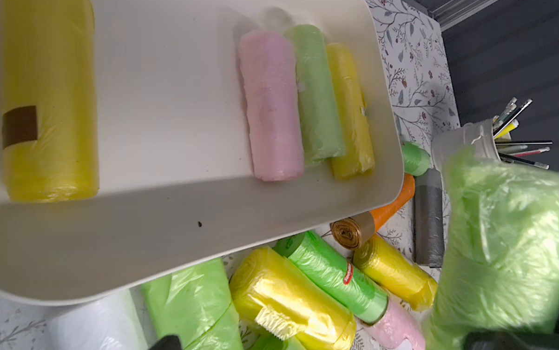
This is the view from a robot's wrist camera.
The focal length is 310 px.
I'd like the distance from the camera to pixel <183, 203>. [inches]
11.2
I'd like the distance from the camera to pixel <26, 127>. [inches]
8.0
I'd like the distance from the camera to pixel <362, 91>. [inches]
15.2
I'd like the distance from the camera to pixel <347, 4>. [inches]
14.9
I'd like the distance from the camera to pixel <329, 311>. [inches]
11.7
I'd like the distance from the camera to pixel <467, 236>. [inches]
5.2
